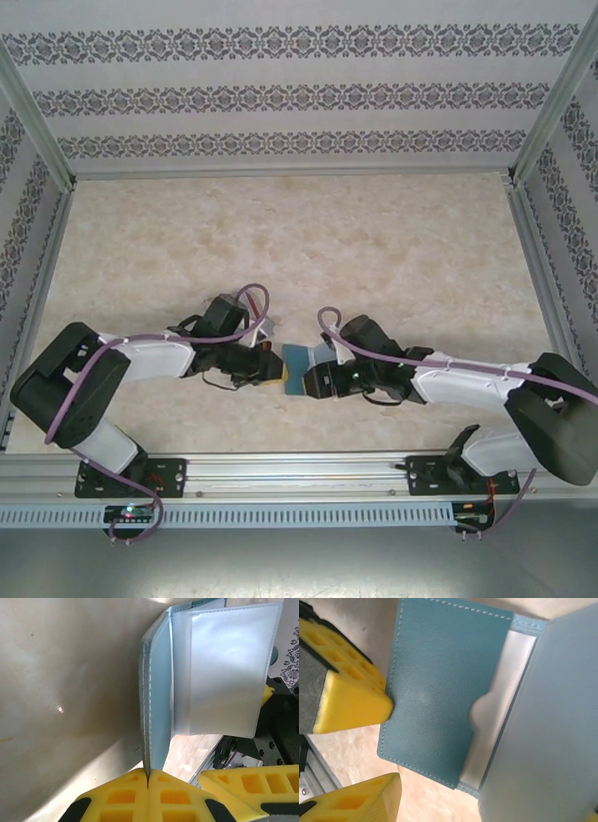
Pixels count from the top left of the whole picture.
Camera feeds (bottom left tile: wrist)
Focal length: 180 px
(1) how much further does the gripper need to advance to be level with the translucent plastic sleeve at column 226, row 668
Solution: About 4.7 cm along the axis.
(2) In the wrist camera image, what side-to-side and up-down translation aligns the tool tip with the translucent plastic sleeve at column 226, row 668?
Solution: Just 4.9 cm right and 4.6 cm up.
